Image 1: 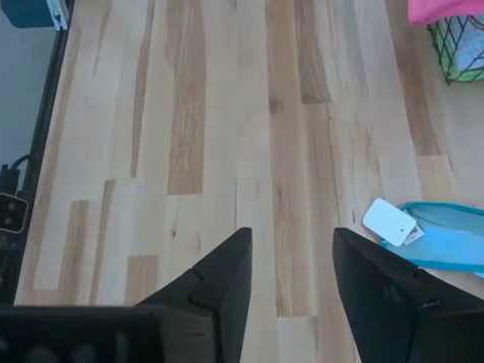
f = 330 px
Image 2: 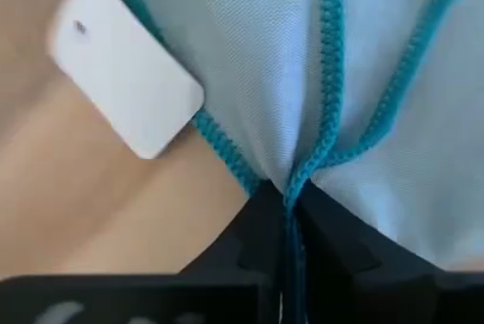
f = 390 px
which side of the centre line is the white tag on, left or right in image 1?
right
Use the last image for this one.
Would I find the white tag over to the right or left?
left
